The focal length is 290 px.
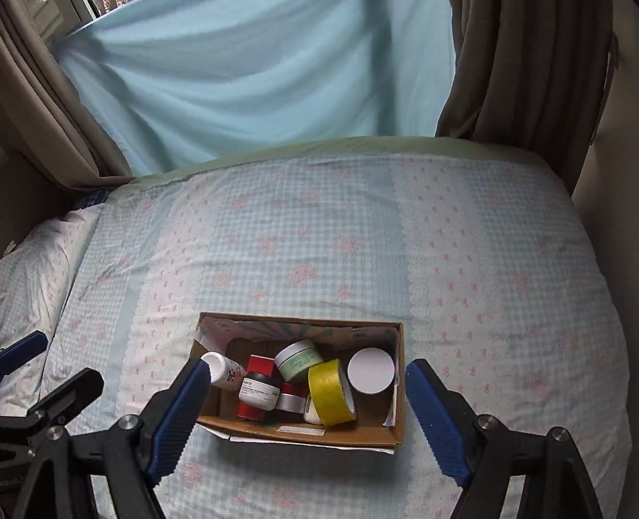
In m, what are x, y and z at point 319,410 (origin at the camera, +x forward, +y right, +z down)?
(0.340, 0.002, 0.198)

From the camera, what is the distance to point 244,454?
38.3 centimetres

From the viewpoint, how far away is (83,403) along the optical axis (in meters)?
0.097

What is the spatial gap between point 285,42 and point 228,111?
1.085 ft

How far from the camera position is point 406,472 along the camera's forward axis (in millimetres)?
334

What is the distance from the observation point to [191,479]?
358mm

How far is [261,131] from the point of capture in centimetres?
96.4

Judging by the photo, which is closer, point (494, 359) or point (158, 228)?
point (494, 359)

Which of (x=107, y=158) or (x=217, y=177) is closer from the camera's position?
(x=217, y=177)

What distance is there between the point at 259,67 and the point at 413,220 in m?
0.679

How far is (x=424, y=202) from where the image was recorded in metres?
0.589

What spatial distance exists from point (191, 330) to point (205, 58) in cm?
83.2

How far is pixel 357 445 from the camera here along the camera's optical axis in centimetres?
29.8

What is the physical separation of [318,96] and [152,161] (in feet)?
2.569

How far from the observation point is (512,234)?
51.1 cm

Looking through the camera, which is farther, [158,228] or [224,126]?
[224,126]

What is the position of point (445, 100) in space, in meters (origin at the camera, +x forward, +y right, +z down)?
(0.797, 0.428, -0.547)
